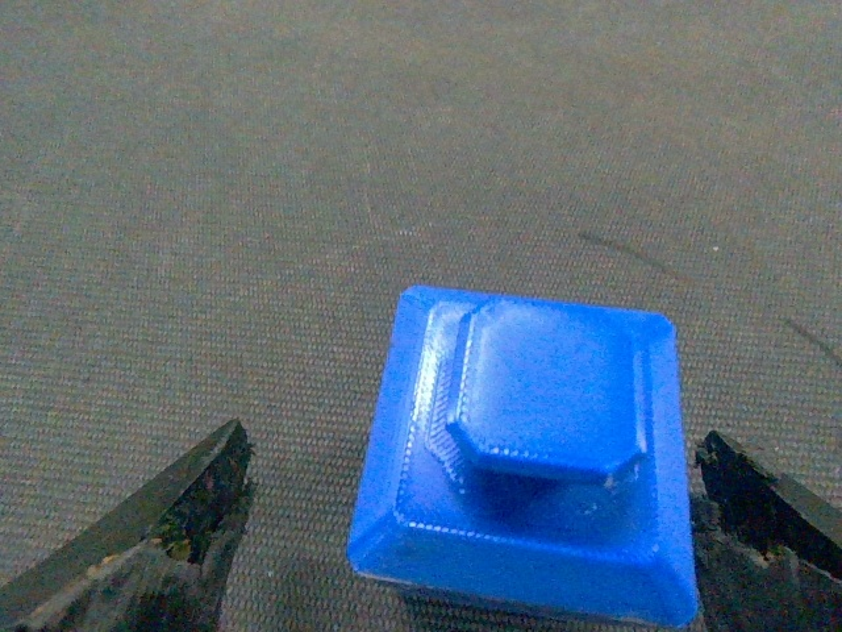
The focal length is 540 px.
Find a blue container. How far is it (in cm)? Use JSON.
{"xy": [574, 507], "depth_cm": 7.1}
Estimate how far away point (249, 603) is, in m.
0.126
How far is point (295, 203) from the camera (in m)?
0.195
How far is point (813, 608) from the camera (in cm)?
6.8
